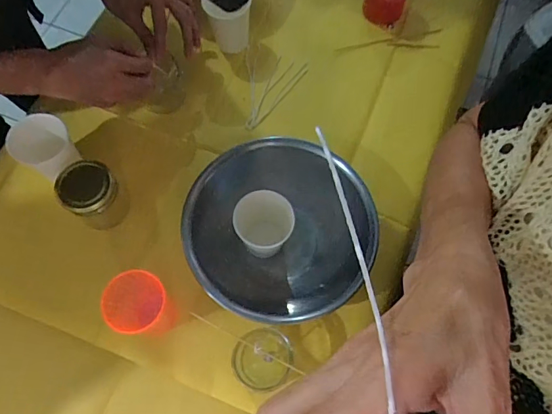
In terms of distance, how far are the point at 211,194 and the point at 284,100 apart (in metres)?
0.223

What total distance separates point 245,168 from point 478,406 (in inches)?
17.91

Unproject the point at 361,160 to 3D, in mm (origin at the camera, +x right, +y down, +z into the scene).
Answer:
(131, -72, 667)

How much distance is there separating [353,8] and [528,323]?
731 millimetres

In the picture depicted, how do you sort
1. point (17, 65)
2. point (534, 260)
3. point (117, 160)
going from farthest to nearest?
1. point (117, 160)
2. point (17, 65)
3. point (534, 260)

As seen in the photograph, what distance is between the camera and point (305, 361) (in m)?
0.559

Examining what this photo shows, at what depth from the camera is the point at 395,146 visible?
2.274 ft

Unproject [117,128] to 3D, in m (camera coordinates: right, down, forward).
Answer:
(-0.236, -0.117, 0.654)

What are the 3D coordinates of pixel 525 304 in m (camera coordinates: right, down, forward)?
(0.174, 0.068, 0.300)

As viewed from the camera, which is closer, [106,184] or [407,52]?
[106,184]

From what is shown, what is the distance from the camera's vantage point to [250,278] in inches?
22.93

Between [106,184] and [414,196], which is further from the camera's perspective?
[414,196]

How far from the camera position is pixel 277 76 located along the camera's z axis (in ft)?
2.362

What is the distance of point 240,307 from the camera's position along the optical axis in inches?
19.88

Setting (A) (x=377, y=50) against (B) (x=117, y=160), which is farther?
(A) (x=377, y=50)

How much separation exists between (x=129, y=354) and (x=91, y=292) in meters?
0.096

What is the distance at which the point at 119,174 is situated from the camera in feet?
2.050

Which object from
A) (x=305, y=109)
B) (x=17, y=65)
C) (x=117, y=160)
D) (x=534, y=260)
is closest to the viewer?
(x=534, y=260)

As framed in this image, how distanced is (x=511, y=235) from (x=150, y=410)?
49.2cm

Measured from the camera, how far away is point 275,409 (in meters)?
0.180

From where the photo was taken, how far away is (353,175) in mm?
563

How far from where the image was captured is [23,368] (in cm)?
58.6

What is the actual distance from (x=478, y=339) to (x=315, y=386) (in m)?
0.072
